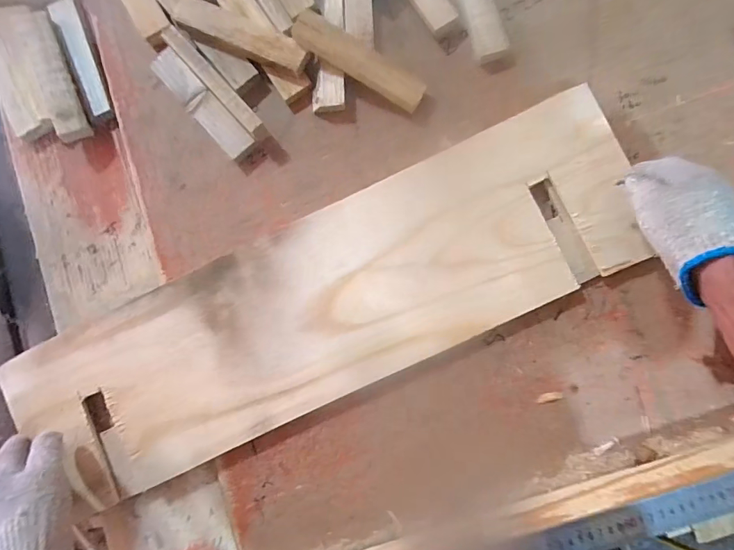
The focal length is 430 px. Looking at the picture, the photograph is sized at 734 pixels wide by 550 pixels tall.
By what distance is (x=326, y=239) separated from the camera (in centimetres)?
46.9

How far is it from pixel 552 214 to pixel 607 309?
0.12 meters

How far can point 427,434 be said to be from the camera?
48.7 cm

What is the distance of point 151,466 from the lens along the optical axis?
18.74 inches

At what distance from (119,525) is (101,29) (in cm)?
59.7

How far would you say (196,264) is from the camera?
490 millimetres

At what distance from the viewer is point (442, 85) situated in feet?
1.62

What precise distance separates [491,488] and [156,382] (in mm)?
382

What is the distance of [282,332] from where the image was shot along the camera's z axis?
46.8cm

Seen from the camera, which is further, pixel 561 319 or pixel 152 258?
pixel 152 258

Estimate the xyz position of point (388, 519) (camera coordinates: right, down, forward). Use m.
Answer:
(0.023, 0.272, 0.475)

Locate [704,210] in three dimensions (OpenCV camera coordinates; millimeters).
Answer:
(271, -52, 347)

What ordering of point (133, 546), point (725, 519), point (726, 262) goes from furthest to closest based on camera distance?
point (133, 546)
point (725, 519)
point (726, 262)

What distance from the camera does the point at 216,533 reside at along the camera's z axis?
484 mm

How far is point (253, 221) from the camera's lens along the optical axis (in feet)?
1.64

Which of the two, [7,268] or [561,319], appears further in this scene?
[7,268]

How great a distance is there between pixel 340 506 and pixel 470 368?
212 millimetres

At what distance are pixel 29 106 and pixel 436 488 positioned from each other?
651mm

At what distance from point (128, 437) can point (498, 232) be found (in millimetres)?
464

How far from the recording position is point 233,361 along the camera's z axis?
471 mm

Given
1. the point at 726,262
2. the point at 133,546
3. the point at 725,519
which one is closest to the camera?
the point at 726,262

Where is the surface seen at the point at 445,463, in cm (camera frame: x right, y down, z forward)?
(8.8, 21.0, 47.8)

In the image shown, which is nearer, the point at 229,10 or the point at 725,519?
the point at 725,519
